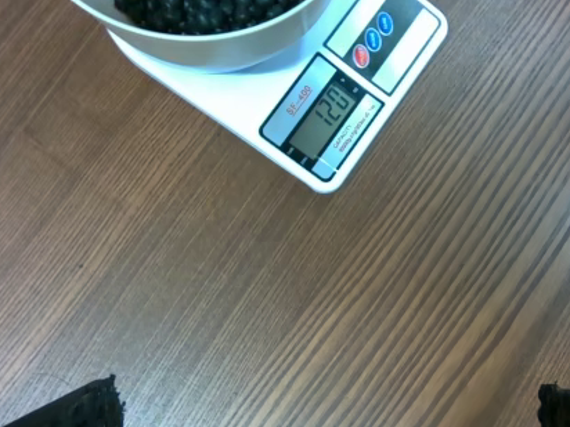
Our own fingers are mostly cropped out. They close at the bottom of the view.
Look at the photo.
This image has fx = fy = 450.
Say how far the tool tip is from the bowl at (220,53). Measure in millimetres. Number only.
187
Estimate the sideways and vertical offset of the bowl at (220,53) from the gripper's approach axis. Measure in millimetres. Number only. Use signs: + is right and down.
-58, -62
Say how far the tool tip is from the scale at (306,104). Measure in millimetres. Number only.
229
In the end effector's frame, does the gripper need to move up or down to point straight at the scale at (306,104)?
up
